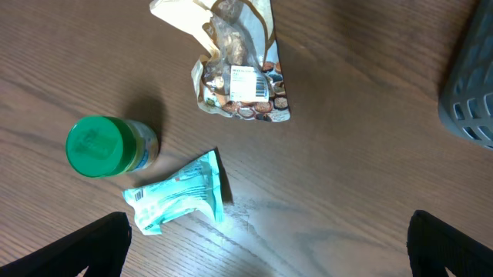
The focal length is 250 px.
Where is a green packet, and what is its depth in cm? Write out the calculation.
Position in the image: (187, 192)
Edge pixels: (135, 222), (220, 184)
Span in pixels = sqrt((220 - 135)^2 + (222 - 184)^2) = 93 px
Physical span: about 11.0 cm
Depth = focal length * physical span / span in pixels = 250 * 11.0 / 93 = 29.6 cm
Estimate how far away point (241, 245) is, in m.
0.322
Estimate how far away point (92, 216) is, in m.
0.345
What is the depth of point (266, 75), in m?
0.314
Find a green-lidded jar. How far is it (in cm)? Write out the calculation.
Position in the image: (112, 147)
Edge pixels: (112, 117), (112, 175)
Span in pixels = 175 - 117 = 58 px
Physical span: about 6.0 cm
Depth = focal length * physical span / span in pixels = 250 * 6.0 / 58 = 25.9 cm
